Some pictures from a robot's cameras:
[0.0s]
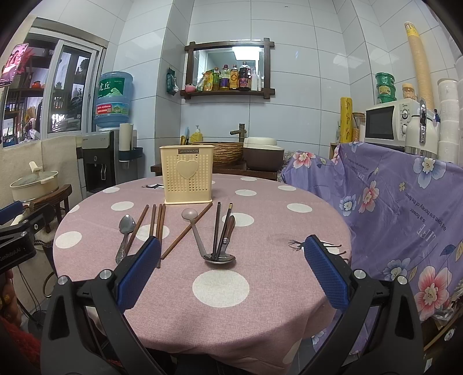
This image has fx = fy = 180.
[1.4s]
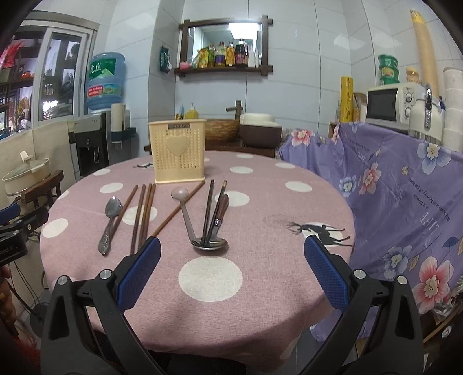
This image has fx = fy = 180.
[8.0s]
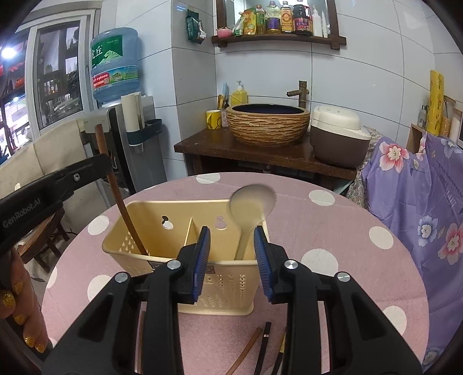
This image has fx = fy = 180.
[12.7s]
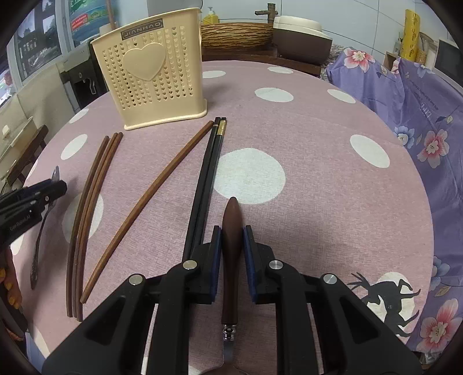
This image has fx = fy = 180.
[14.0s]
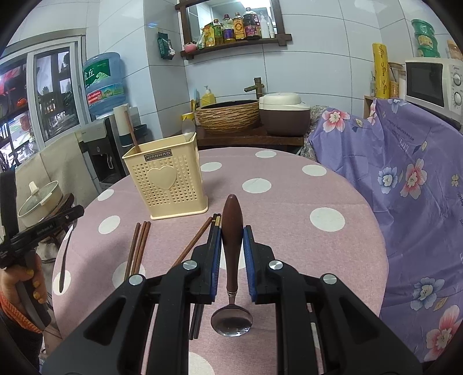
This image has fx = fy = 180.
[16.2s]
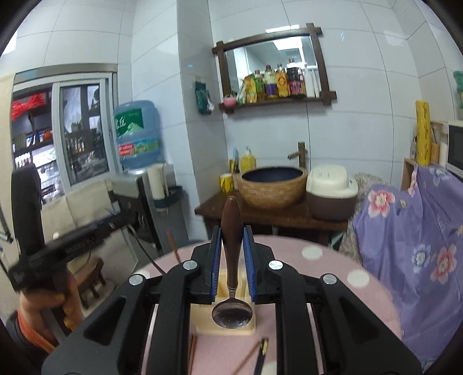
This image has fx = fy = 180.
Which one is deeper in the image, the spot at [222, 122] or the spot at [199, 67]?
spot at [222, 122]
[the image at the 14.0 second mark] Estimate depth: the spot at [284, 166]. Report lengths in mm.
498
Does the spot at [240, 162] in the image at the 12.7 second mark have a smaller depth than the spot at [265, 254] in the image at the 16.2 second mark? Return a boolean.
false
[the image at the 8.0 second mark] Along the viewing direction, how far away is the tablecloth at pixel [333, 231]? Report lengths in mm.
315
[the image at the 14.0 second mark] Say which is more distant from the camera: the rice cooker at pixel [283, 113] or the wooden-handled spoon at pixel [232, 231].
rice cooker
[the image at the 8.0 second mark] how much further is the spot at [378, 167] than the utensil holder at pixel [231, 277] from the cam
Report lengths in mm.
347
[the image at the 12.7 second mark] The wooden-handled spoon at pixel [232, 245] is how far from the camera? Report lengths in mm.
116
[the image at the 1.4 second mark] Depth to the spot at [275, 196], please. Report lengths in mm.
385
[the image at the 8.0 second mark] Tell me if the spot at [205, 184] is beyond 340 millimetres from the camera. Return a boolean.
true
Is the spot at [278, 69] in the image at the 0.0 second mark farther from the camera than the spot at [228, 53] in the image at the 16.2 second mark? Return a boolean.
true
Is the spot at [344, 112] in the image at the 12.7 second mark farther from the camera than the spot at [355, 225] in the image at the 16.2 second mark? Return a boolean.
false
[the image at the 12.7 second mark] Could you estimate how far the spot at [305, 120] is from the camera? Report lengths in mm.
228
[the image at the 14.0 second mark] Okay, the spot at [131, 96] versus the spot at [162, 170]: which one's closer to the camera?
spot at [162, 170]
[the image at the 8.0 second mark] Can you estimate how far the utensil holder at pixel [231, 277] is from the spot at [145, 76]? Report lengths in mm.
988
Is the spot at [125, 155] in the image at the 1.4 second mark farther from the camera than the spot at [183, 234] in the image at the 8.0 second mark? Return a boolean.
true
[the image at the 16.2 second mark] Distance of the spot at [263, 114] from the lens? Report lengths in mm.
1089
